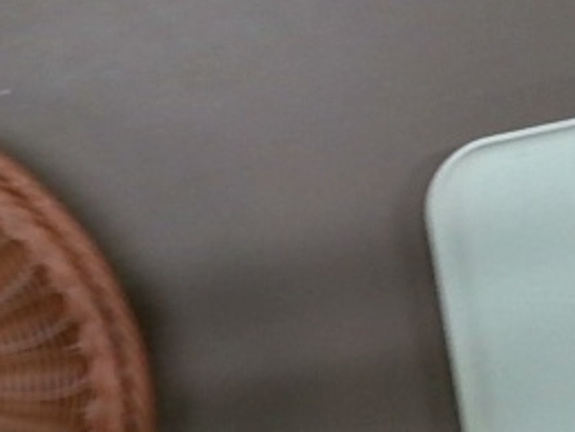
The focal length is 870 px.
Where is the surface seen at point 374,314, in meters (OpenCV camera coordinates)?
(0.044, 0.051, 0.448)

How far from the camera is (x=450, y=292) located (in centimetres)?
44.6

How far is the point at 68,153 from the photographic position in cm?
43.1

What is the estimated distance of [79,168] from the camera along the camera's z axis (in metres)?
0.432

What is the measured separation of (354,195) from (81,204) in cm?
13.7

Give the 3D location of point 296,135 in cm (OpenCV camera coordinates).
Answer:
(0.4, -3.9, 43.7)

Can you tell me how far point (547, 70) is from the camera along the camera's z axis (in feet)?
1.441

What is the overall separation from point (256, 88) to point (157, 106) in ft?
0.161

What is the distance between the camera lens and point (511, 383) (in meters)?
0.453

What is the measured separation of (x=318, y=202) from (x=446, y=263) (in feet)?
0.233

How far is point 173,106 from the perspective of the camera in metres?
0.432

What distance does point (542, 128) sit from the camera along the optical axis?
1.439ft

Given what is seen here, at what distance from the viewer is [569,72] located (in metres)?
0.440

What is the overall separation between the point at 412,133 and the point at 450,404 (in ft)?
0.463

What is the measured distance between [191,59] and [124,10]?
40 millimetres

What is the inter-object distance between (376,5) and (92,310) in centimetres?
19.9

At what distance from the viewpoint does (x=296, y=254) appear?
443mm

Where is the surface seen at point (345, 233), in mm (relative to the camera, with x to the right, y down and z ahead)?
(29, 10, 443)
